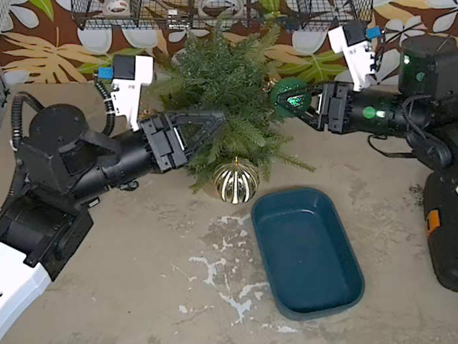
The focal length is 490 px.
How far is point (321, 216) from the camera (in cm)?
98.4
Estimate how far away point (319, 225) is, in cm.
98.1
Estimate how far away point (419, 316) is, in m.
0.882
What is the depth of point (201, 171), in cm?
81.9
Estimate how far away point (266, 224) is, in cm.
98.7
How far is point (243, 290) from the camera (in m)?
0.910
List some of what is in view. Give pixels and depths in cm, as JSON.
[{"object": "gold ribbed ornament", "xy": [236, 182], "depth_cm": 75.4}, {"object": "small green christmas tree", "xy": [219, 62], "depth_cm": 79.4}, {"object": "teal plastic tray", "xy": [309, 259], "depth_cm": 94.7}]
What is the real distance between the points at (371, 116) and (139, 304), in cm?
54.5
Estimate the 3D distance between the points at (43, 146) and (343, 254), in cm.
63.1
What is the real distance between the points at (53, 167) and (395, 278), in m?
0.719
